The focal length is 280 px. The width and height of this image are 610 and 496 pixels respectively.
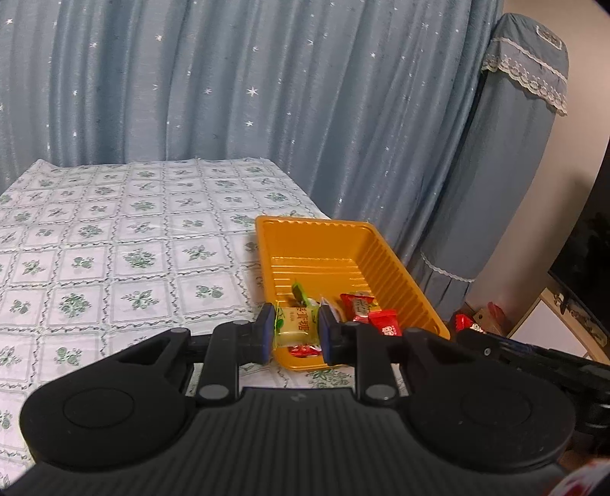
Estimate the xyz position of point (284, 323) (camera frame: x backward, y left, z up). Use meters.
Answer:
(-0.143, 0.006, -0.042)

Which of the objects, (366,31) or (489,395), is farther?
(366,31)

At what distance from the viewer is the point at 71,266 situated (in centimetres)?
34.3

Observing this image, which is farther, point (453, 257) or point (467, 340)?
point (453, 257)

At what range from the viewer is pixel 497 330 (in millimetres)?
1119

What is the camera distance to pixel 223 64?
28.23 inches

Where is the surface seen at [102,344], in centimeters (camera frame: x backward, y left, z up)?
(-26.6, 23.3, -12.4)

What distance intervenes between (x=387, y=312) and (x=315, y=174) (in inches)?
32.01

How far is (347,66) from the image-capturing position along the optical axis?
859mm

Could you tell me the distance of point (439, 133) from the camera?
1151mm

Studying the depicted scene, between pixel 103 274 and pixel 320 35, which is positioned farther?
pixel 320 35

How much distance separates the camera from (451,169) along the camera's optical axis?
47.31 inches

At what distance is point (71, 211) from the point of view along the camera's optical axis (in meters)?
0.449

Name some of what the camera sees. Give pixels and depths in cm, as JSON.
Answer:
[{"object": "orange tray", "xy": [389, 263], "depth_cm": 43.0}, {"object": "yellow-green wrapped candy", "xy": [296, 324], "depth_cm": 14.2}, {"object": "green-flowered white cloth", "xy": [114, 248], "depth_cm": 40.2}, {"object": "covered appliance", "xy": [507, 153], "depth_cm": 91.2}]

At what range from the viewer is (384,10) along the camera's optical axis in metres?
0.708

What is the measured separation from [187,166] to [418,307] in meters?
0.677

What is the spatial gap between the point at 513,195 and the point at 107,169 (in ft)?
5.034

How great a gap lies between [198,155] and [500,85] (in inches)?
47.54
